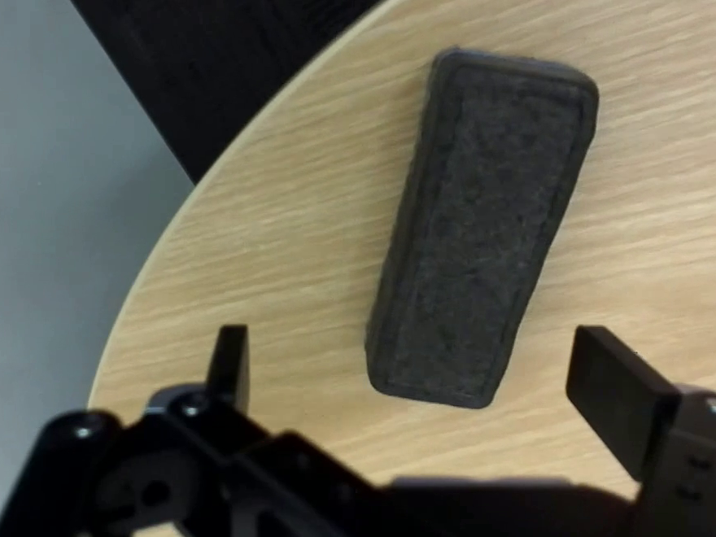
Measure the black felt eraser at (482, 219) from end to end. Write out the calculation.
Real size ≈ 12.4 cm
Opposite edges: (437, 402), (523, 58)
Size in the image = √((523 − 437)² + (402 − 58)²) = 355 px
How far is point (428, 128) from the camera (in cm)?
19.3
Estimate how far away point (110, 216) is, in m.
0.696
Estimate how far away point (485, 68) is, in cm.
17.8
